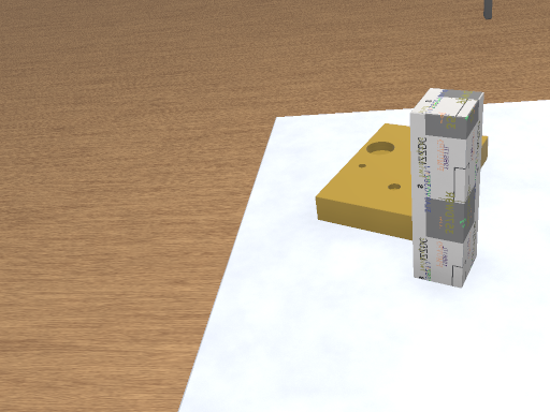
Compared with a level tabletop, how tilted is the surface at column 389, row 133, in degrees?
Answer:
roughly 0 deg
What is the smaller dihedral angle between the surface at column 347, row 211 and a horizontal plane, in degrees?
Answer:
roughly 90 deg
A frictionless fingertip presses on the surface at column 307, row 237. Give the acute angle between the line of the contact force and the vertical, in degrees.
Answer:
roughly 0 deg
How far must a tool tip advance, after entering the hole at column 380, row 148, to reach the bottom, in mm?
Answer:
roughly 13 millimeters
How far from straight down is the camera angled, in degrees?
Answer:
roughly 58 deg
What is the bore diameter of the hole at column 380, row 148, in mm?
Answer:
roughly 36 millimeters
